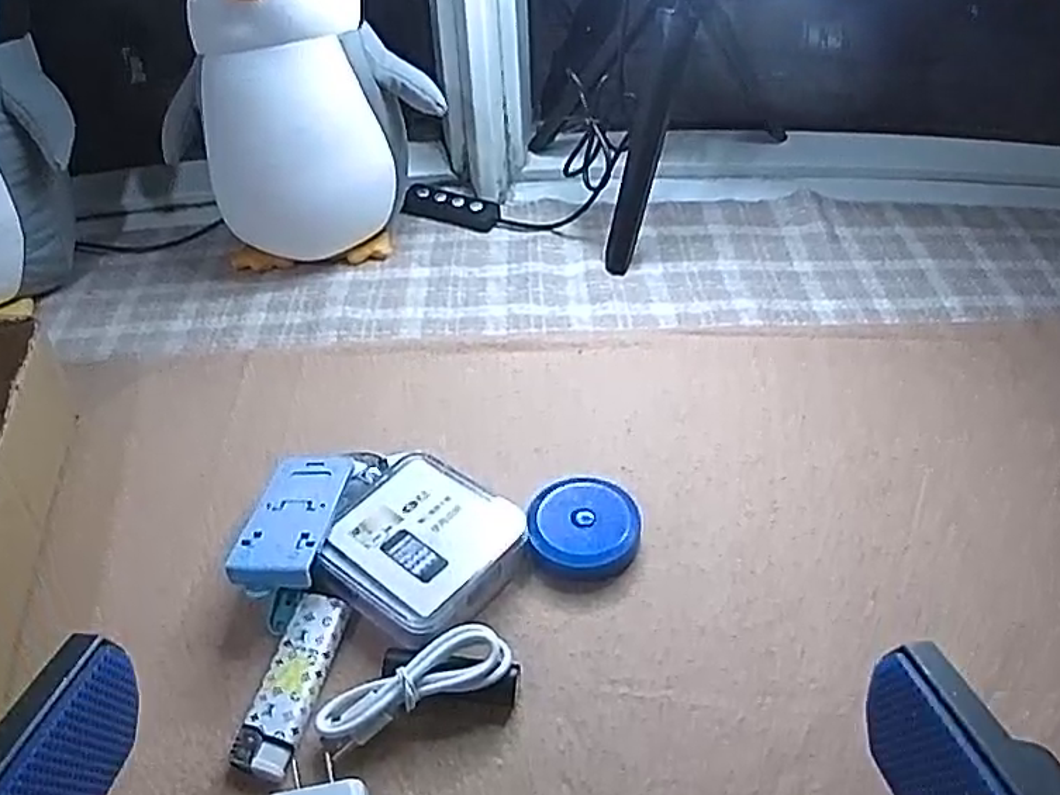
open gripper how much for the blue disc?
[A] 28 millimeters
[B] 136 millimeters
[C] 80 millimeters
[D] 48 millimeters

D

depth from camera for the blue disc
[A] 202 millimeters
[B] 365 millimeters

B

